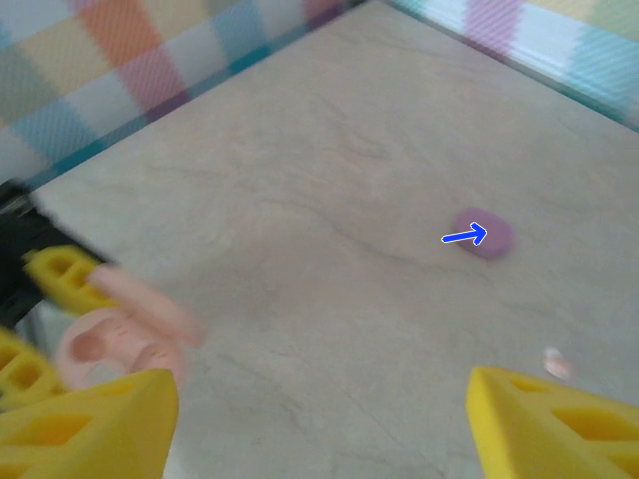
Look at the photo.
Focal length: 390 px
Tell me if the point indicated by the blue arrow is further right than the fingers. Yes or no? Yes.
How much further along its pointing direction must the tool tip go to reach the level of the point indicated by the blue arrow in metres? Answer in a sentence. Projected onto the approach axis, the distance from the fingertips to the point indicated by the blue arrow comes to 0.294 meters.
